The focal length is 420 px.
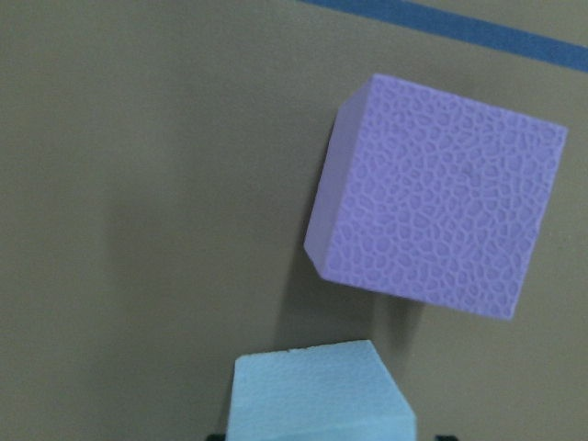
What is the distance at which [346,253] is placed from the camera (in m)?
0.123

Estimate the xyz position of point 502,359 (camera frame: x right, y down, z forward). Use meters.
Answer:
(0.097, 0.065, 0.197)

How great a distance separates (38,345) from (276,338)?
4.00 inches

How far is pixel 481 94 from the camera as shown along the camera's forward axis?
18.2 centimetres

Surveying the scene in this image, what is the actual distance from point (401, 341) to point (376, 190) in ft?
0.321

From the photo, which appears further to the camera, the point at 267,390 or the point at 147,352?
the point at 147,352

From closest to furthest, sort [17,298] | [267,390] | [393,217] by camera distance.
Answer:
[393,217]
[267,390]
[17,298]

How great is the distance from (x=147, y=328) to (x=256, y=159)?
87 millimetres

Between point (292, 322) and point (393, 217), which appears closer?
point (393, 217)

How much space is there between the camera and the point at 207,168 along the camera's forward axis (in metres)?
0.177

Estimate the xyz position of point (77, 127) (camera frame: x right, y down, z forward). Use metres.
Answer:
(-0.088, -0.037, 0.172)

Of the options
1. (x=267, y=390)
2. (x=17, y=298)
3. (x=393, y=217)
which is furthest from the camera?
(x=17, y=298)

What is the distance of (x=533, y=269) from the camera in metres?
0.193

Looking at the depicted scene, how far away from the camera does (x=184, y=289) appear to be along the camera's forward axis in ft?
0.598

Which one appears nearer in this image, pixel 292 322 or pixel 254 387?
pixel 254 387

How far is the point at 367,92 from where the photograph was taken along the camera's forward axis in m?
0.120

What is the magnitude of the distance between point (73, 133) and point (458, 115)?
0.146 m

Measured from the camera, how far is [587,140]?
0.616 feet

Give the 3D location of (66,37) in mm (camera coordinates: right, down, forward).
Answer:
(-90, -72, 167)

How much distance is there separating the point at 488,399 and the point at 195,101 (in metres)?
0.189

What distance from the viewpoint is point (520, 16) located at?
7.05 inches

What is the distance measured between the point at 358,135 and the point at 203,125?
0.079 metres

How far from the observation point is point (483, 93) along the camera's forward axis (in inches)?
7.17
